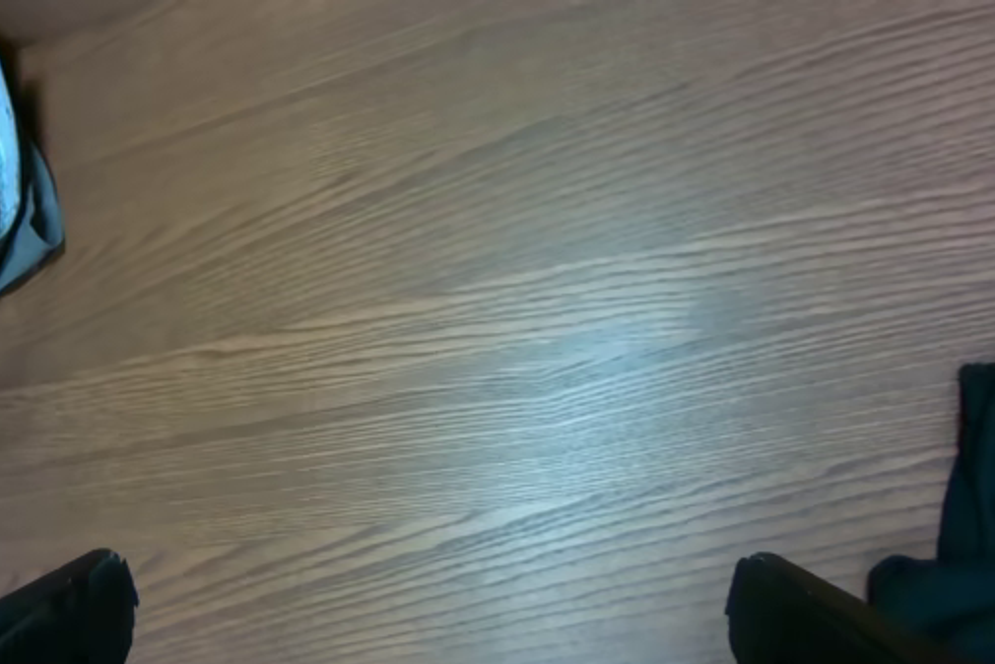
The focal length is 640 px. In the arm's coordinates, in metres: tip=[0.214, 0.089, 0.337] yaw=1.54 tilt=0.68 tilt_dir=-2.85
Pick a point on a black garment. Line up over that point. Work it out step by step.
Black garment: pixel (980, 597)
Going straight down, the gripper lands at: (562, 512)
Gap right in the image ~ 0.222 m
Gap up in the image ~ -0.042 m
Image right, in the arm's axes = (cos(yaw), sin(yaw)) = (cos(1.54), sin(1.54)) = (0.031, 1.000)
Image up, in the arm's axes = (-sin(yaw), cos(yaw)) = (-1.000, 0.031)
Move = gap right * image right + gap up * image up = 0.222 * (0.031, 1.000) + (-0.042) * (-1.000, 0.031) = (0.049, 0.221) m
Goal = tip + move = (0.214, 0.089) + (0.049, 0.221) = (0.263, 0.310) m
Length of the move = sqrt(0.049**2 + 0.221**2) = 0.226 m
Already lined up (within 0.02 m)? 0.226 >= 0.02, so no
